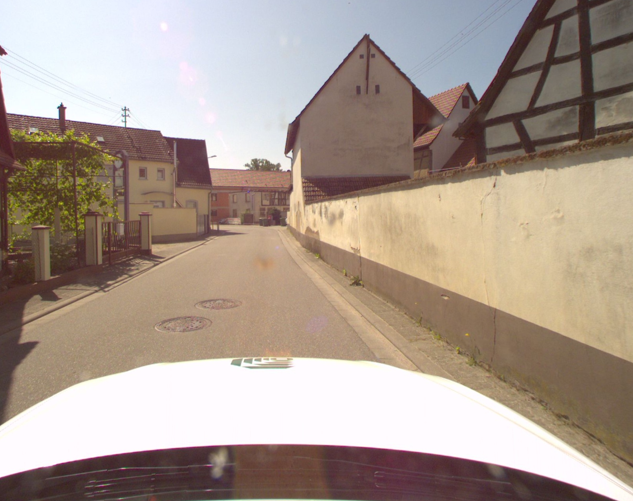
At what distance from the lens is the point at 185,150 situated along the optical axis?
32733mm

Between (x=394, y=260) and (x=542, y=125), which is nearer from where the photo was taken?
(x=394, y=260)

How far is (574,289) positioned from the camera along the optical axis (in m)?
2.88

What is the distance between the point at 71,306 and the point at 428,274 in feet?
20.3

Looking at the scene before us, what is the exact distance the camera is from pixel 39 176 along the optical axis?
12827mm

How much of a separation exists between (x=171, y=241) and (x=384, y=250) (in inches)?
767

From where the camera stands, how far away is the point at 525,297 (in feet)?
11.0

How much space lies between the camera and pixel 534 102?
8954 millimetres

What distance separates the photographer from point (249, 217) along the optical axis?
58959 millimetres

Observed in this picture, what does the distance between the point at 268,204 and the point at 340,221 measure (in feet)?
171

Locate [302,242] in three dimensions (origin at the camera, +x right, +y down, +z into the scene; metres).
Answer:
(-0.80, -0.42, 17.99)

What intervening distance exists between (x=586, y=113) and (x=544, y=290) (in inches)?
271

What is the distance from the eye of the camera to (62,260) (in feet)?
29.5

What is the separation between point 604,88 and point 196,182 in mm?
27937

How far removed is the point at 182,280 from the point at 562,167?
8054 mm

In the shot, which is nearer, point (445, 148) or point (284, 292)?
point (284, 292)

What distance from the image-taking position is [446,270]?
458 centimetres

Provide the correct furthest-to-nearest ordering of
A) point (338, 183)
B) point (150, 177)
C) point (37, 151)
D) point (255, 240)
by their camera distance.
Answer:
1. point (150, 177)
2. point (255, 240)
3. point (338, 183)
4. point (37, 151)

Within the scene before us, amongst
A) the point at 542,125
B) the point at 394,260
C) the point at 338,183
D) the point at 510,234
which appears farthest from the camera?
the point at 338,183

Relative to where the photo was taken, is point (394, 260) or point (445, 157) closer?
point (394, 260)

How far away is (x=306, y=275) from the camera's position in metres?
9.72

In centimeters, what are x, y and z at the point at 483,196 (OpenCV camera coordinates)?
(150, -51, 379)

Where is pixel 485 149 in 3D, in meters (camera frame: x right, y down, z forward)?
(4.03, -2.50, 9.93)
